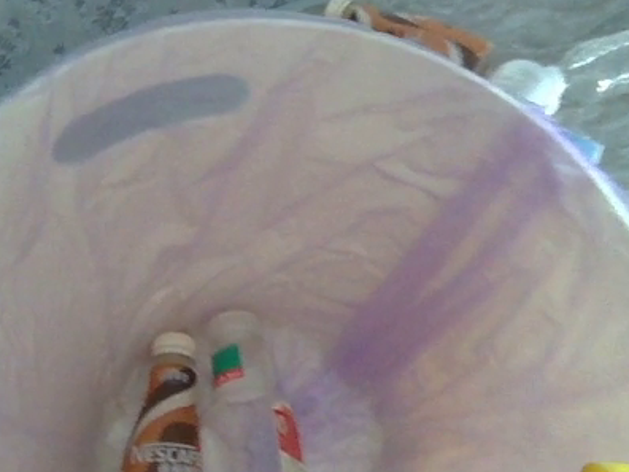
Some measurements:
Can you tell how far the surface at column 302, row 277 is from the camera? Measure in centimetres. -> 41.1
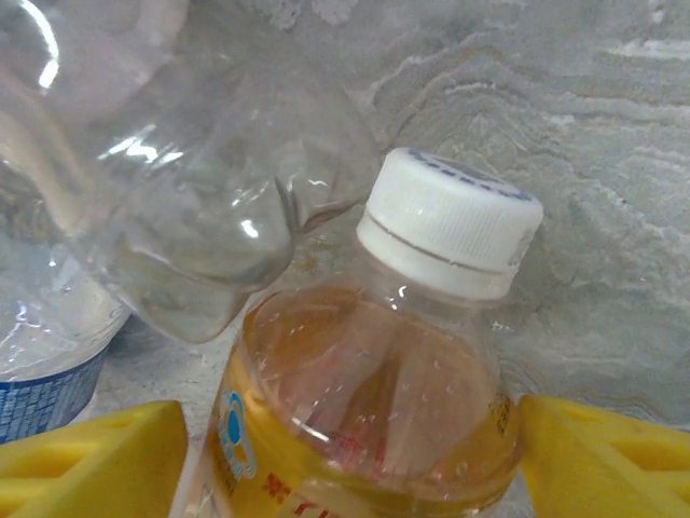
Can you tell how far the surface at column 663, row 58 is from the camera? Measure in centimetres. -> 8.8
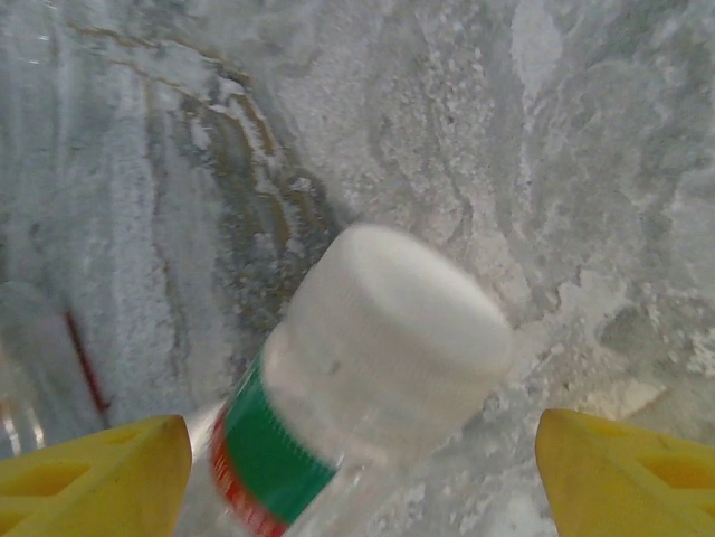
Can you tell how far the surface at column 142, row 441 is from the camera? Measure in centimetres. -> 7.7
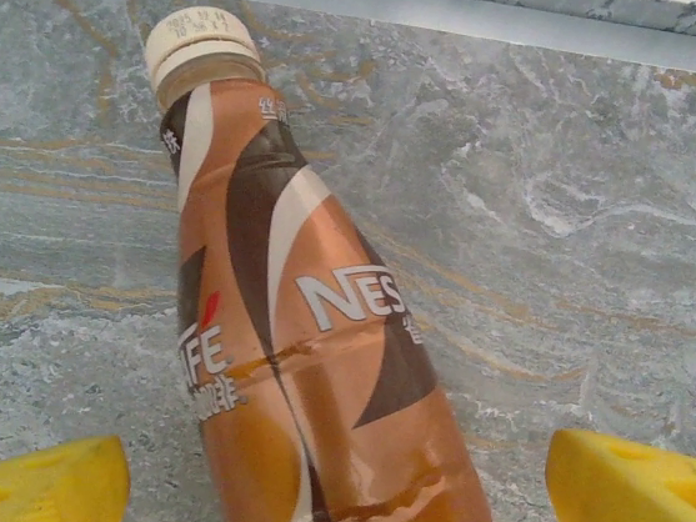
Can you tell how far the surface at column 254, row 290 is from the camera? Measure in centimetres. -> 10.3
